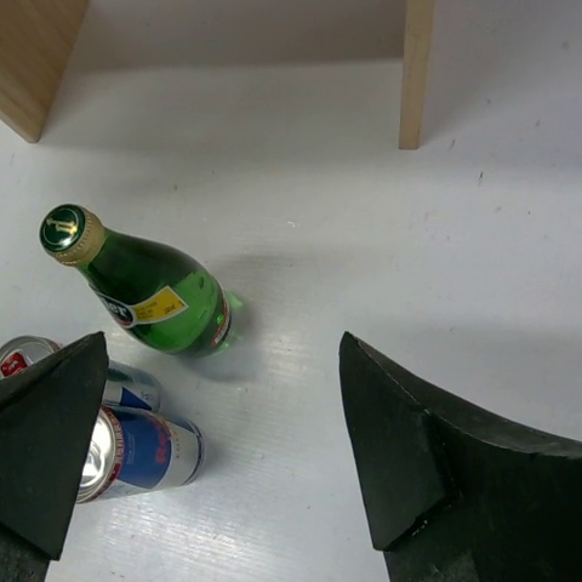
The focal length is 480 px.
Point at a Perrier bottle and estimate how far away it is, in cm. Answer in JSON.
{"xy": [157, 291], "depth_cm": 27.3}
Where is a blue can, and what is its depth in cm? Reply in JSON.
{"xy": [143, 451], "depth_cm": 26.6}
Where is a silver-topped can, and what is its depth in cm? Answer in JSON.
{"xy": [129, 387], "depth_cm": 32.9}
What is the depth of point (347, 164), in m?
0.396
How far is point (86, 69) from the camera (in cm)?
52.1
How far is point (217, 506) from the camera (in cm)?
34.4
